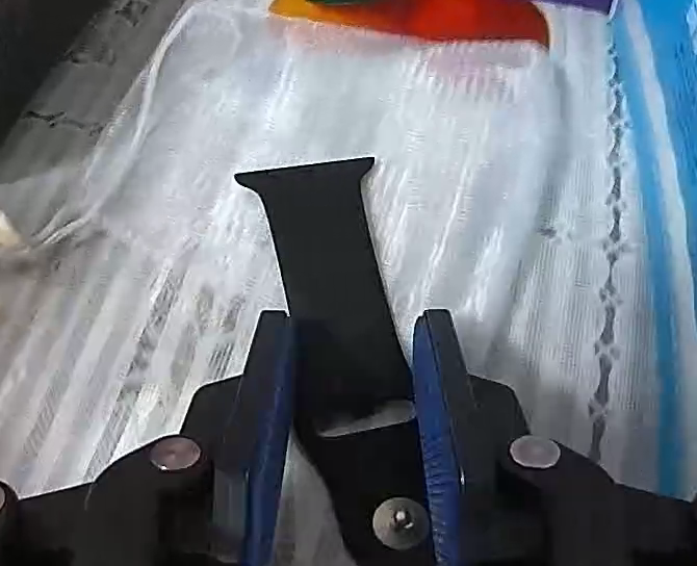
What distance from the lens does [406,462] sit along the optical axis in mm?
120

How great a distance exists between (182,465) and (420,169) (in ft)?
0.32

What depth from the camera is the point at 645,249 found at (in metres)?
0.14

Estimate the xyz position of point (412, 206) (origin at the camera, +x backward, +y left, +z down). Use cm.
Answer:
(-14.8, -1.5, -1.8)

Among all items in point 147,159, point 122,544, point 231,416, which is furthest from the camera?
point 147,159

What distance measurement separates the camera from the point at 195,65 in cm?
16.9

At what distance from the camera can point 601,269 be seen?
5.51 inches

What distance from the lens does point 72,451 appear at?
121 millimetres

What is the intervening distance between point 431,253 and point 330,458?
51 mm

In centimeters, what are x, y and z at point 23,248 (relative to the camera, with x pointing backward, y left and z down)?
(-14.3, 8.0, -0.6)

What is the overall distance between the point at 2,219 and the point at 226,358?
0.236ft

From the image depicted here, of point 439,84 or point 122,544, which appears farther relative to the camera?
point 439,84

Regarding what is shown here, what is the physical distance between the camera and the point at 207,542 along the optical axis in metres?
0.07

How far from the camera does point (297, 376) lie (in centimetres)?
12.8

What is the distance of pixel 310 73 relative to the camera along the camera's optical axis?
167 millimetres

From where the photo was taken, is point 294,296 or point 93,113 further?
point 93,113

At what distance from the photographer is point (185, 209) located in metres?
0.15

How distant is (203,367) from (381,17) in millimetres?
113

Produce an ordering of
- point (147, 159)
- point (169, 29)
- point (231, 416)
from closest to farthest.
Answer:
1. point (231, 416)
2. point (147, 159)
3. point (169, 29)

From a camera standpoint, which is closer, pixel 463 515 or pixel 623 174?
pixel 463 515

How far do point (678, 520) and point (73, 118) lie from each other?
0.17 meters

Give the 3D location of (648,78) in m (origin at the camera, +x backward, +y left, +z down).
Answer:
(-0.138, -0.073, -0.047)
